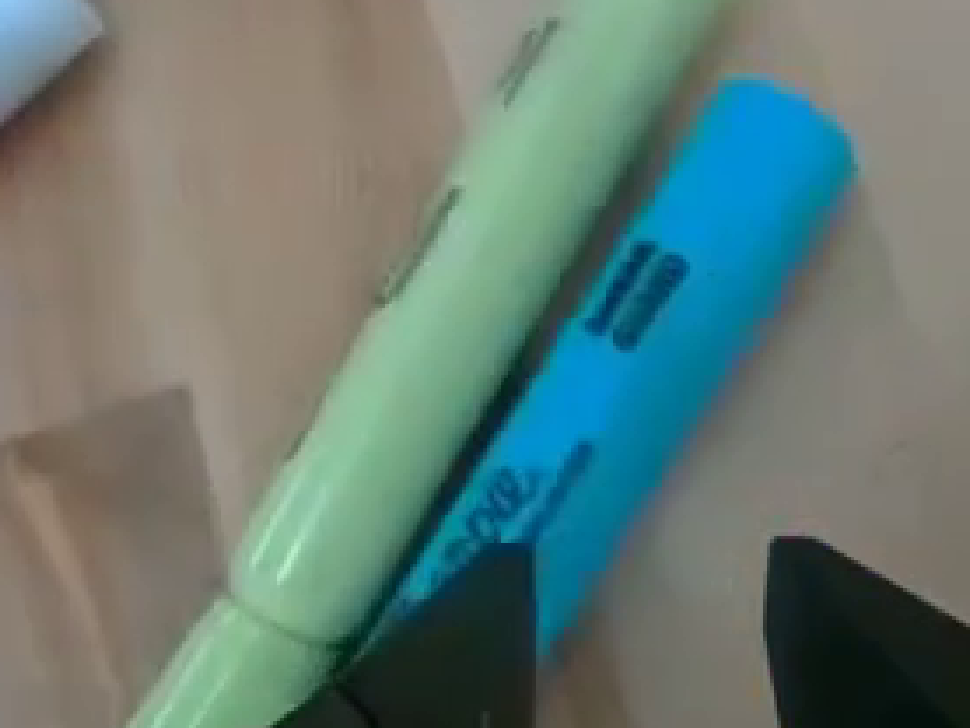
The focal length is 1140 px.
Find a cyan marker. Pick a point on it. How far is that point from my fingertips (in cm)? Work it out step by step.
Where the fingertips would meet: at (662, 597), depth ~ 11.0 cm
Cyan marker: at (621, 390), depth ~ 11.9 cm
Forward = object depth - fingertip depth = 11.9 - 11.0 = 0.9 cm
Right of the fingertips ~ -0.3 cm
Down from the fingertips ~ -2.0 cm
Total distance = sqrt(forward**2 + right**2 + down**2) = sqrt(0.9**2 + (-0.3)**2 + (-2.0)**2) = 2.2 cm
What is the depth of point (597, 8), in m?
0.127
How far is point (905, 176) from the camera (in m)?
0.135
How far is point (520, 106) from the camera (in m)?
0.127
